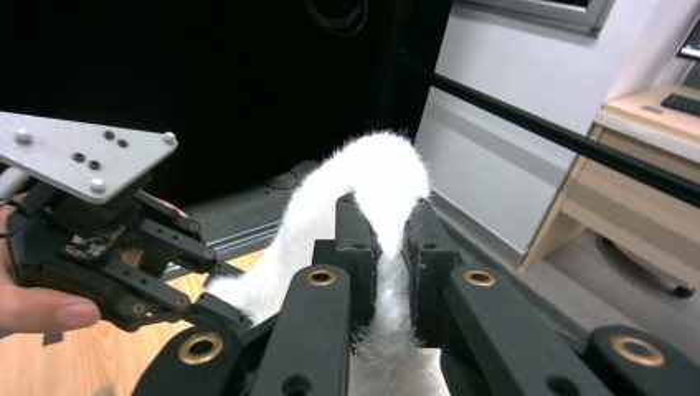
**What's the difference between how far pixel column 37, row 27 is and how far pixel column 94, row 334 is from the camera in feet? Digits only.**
1.6

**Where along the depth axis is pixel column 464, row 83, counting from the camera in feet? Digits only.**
5.0

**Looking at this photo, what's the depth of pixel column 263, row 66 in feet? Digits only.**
4.7

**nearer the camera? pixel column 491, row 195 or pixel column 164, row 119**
pixel column 164, row 119

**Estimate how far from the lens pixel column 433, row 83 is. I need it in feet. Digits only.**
4.1

